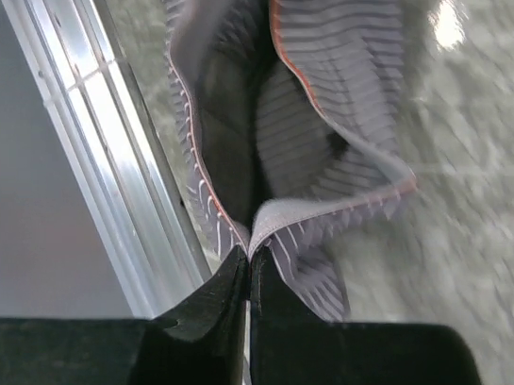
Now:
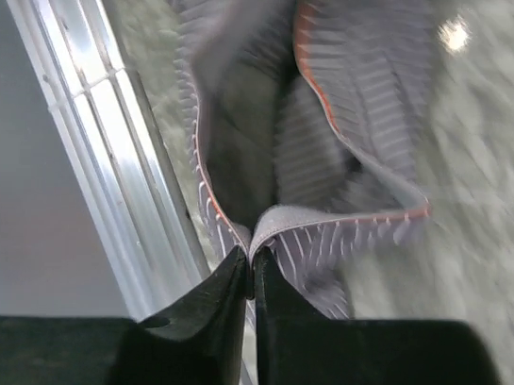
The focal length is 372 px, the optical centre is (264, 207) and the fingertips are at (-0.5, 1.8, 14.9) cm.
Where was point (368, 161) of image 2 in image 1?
[354, 139]
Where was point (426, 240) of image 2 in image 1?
[412, 213]
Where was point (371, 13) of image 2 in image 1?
out of view
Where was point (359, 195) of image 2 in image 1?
[345, 172]
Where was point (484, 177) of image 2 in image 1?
[466, 152]
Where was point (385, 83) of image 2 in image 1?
[361, 61]
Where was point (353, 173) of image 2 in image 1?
[338, 152]
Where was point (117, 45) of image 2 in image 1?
[107, 37]
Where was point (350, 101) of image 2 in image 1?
[329, 81]
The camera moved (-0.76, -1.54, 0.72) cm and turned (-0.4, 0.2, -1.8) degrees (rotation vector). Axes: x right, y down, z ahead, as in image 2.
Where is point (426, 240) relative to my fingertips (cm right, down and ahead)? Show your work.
Match in image 1: (412, 213)
Lens distortion: small
With the camera's turn undone = (412, 213) rotated by (0.4, -0.2, 1.8) degrees = (410, 215)
Disparity in y = 215 − 240 = -25 px
Pixels from centre = 215 − 207 = 8 px
Depth = (focal length × move down − pixels from centre × move ahead) ÷ disparity = (372 × (-1.54) − 8 × 0.72) ÷ (-25) = (-572.88 − 5.76) ÷ (-25) = -578.64 ÷ (-25) = 23.1 cm
Right of the camera = (x − centre x) × depth ÷ focal length = (426 − 264) × 23.1 ÷ 372 = 10.1 cm
Down from the camera = (y − centre y) × depth ÷ focal length = (240 − 207) × 23.1 ÷ 372 = 2.0 cm
From the fingertips = (right, down, depth) − fingertips = (10.1, 2.0, 23.1) − (-0.5, 1.8, 14.9) = (10.6, 0.2, 8.2) cm
Between the fingers? no
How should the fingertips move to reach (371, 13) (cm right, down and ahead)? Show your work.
Match in image 1: out of view, so can't triangulate
Depth by eye ≈ 21.3 cm
Right of the camera = (x − centre x) × depth ÷ focal length = (371 − 264) × 21.3 ÷ 372 = 6.1 cm
Down from the camera = (y − centre y) × depth ÷ focal length = (13 − 207) × 21.3 ÷ 372 = -11.1 cm
From the fingertips = (right, down, depth) − fingertips = (6.1, -11.1, 21.3) − (-0.5, 1.8, 14.9) = (6.6, -12.9, 6.4) cm
Between the fingers? no
